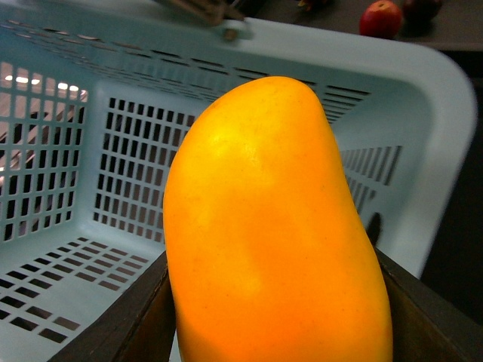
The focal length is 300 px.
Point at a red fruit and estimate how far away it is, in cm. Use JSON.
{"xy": [381, 19], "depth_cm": 69.3}
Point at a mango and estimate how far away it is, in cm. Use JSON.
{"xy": [275, 275], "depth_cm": 6.6}
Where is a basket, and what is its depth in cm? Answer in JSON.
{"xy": [108, 81], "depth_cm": 35.3}
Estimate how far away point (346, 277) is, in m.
0.067
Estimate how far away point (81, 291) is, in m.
0.306
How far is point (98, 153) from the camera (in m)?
0.389
